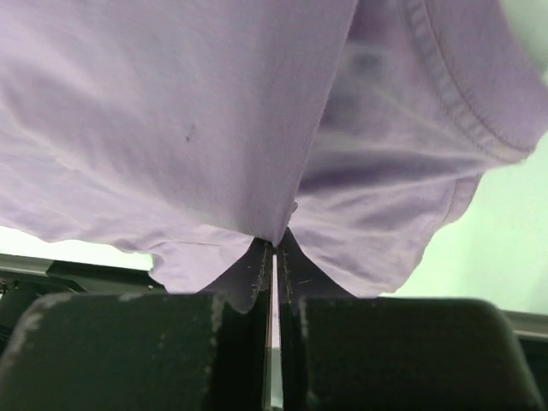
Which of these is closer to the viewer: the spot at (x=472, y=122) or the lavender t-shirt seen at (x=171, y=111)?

The spot at (x=472, y=122) is in front.

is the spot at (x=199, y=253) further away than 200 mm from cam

Yes

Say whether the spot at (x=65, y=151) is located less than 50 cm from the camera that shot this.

Yes

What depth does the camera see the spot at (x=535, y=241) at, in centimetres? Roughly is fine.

The spot at (x=535, y=241) sits about 17 cm away.

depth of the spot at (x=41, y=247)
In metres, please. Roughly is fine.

Roughly 0.40 m.

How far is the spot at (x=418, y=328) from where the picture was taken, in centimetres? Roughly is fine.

Around 4 cm.

